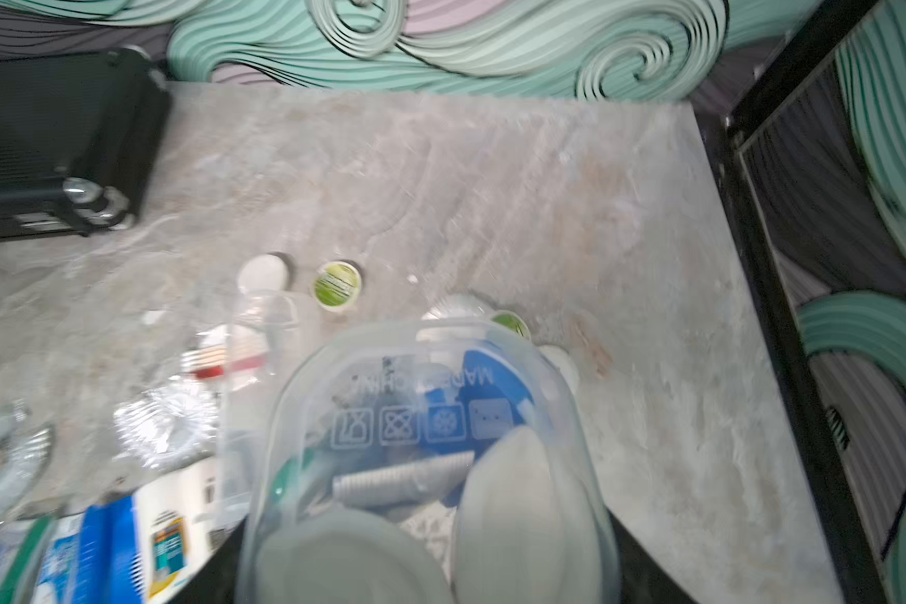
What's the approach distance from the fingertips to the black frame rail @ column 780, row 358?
Close to 201 millimetres.
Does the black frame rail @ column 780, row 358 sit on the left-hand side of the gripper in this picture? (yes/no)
No.
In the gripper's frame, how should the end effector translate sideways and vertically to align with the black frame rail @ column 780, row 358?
The gripper should go 324 millimetres to the right and 109 millimetres down.
